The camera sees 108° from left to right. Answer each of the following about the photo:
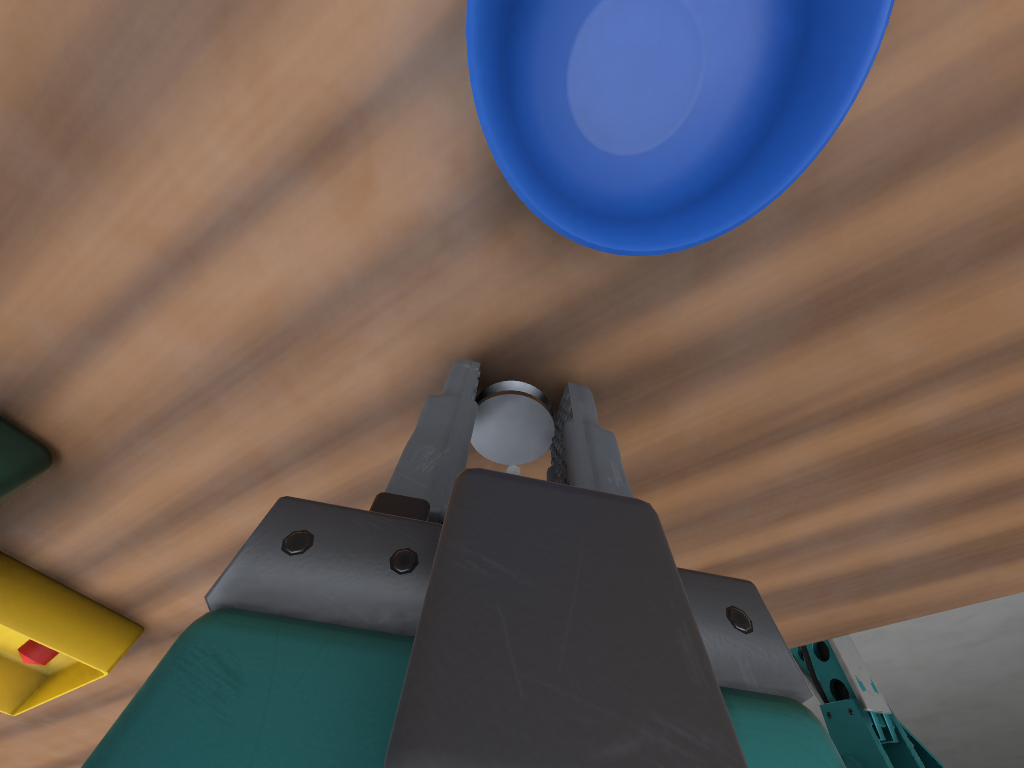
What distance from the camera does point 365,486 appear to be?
20.1 centimetres

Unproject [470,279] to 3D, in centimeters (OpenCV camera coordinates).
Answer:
(-1.6, -4.1, 14.5)

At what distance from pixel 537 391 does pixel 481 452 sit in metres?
0.036

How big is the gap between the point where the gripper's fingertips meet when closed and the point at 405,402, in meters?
0.054

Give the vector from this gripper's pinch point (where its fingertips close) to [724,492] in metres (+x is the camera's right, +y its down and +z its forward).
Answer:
(0.109, 0.050, 0.037)

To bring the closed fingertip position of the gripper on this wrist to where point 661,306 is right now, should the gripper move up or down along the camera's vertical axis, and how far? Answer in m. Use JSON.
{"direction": "up", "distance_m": 0.037}

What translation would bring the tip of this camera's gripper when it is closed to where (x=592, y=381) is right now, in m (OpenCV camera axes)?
(0.034, -0.008, 0.007)

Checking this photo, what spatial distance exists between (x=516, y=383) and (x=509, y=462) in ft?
0.116

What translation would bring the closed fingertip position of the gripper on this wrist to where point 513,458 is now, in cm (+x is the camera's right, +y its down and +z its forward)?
(-0.1, 2.6, 0.3)

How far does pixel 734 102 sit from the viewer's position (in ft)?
0.352

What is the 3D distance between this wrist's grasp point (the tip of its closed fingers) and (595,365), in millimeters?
37

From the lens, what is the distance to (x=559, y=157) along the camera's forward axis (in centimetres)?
11.5

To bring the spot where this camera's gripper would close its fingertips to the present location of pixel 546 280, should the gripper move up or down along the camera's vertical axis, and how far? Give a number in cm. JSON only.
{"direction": "up", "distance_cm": 4.7}

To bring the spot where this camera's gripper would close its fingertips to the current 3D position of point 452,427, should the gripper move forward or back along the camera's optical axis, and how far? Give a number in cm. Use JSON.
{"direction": "back", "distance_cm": 4.7}

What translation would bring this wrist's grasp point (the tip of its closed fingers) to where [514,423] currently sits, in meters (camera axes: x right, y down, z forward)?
(-0.001, 0.010, -0.006)

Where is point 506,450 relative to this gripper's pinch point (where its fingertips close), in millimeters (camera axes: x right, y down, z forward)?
(-4, 22, 1)

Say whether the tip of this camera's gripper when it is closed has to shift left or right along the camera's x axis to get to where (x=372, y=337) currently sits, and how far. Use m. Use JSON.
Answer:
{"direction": "left", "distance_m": 0.062}

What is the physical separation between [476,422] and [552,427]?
0.102 feet

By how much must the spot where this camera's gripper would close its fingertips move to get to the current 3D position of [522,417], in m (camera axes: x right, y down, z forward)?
(0.002, 0.007, -0.008)

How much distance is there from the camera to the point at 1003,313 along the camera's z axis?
0.477ft
